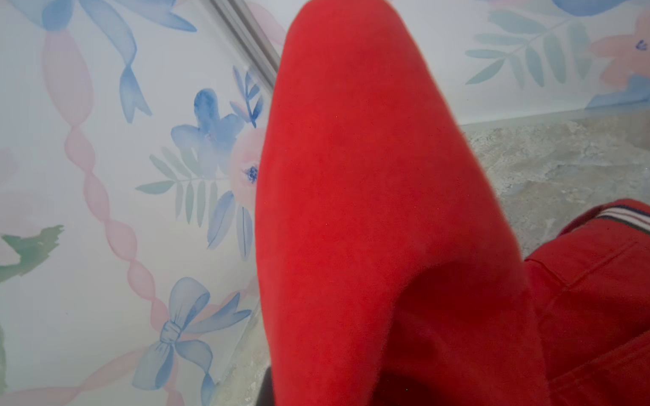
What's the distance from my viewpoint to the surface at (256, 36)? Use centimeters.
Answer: The depth is 41.8 centimeters.
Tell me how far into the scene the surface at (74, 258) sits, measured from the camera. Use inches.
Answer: Approximately 10.6 inches.
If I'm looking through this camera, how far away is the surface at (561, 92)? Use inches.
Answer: Roughly 13.8 inches from the viewpoint.
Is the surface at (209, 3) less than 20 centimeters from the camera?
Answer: no
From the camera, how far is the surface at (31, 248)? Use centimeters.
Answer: About 24.1 centimeters.
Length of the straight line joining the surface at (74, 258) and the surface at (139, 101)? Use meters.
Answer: Approximately 0.182 meters.
